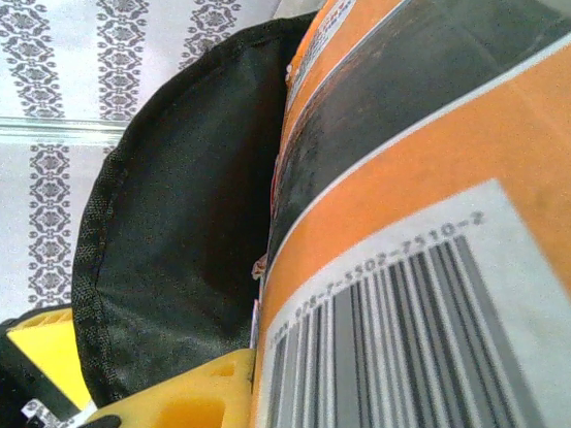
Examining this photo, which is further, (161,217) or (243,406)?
(161,217)

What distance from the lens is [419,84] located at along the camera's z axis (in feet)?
0.248

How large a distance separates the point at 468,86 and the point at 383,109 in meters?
0.018

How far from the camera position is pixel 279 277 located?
7.8 cm

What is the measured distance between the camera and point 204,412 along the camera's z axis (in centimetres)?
6.8

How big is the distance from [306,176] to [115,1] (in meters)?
0.608

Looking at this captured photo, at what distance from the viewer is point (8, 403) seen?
207 millimetres

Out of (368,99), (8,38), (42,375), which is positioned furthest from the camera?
(8,38)

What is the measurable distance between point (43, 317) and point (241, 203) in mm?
129

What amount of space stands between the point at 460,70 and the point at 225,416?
0.224ft

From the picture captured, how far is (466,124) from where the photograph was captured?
0.061 meters

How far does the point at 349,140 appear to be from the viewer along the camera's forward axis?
84mm

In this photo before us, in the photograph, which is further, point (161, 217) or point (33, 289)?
point (33, 289)

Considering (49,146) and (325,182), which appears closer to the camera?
(325,182)

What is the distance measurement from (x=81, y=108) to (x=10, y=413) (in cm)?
70.0

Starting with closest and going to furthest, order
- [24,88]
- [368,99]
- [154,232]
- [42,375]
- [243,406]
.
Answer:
[243,406] → [368,99] → [154,232] → [42,375] → [24,88]

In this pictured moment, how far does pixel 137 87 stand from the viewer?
0.748 metres

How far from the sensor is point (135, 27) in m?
0.614

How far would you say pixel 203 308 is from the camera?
0.541 feet

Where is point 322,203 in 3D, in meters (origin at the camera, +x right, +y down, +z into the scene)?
(0.007, -0.002, 0.078)

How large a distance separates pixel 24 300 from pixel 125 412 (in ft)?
2.595

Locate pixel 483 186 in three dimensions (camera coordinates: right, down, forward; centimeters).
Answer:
(2.6, -0.4, 5.3)

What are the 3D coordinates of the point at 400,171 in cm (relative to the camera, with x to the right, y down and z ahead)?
(1.8, -0.7, 6.6)
